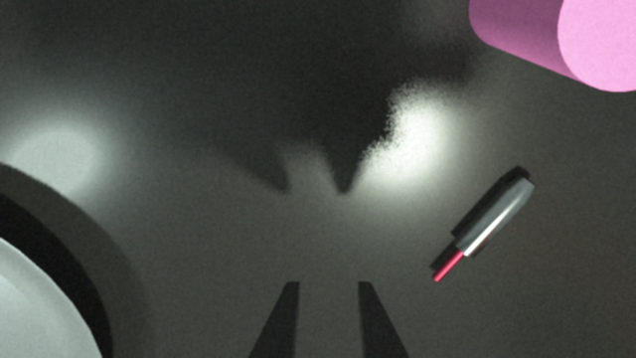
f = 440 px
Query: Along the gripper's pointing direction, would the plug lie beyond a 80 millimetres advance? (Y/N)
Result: N
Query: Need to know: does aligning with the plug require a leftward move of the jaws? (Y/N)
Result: N
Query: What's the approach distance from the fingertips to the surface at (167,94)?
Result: 51 millimetres
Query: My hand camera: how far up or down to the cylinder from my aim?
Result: Up by 77 millimetres
